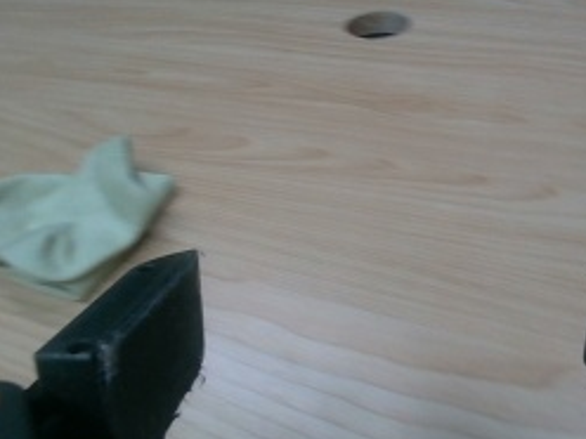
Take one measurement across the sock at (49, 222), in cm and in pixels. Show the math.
Real size ≈ 8.4 cm
Edges: (6, 268), (128, 140)
Apparent size = √((128 − 6)² + (268 − 140)²) = 177 px
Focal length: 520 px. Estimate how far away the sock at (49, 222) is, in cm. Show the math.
Distance from the camera = focal length × real size ÷ apparent size = 520 × 8.4 ÷ 177 = 24.7 cm
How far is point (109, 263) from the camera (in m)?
0.229
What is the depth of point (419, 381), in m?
0.184
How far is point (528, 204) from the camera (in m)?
0.243
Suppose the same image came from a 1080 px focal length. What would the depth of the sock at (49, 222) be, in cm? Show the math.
Distance from the camera = focal length × real size ÷ apparent size = 1080 × 8.4 ÷ 177 = 51.3 cm
